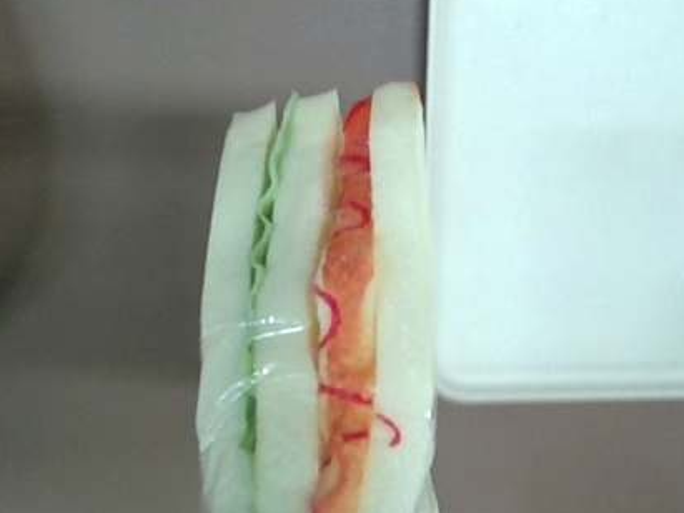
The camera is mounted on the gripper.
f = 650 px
[request] distance from camera to point 609,62? No need to be exact. Say it as you would aloud.
[reply] three hundred twenty-seven millimetres
[request] Along the viewing direction, how far away is point 52,428? No need to be exact. Say it as you would aloud.
[reply] four hundred fifteen millimetres
[request] Say the depth of point 218,67. No need to be exact. Say it as you would aloud.
[reply] three hundred forty-one millimetres
[request] Find the distance between point 609,62 and point 293,29. No need to be exact. Say it as you would aloud.
[reply] one hundred sixty-three millimetres
[request] How far is point 666,199 from me, looking through this camera? No need to be exact. Say it as you would aloud.
[reply] three hundred forty-seven millimetres
[request] what is distance of point 293,29 to the camera
No need to be exact. Say it as you would aloud.
[reply] three hundred thirty-three millimetres
[request] How far is point 218,67 to point 666,199? No need to be exact. Say it as you would aloud.
[reply] two hundred fifty-two millimetres
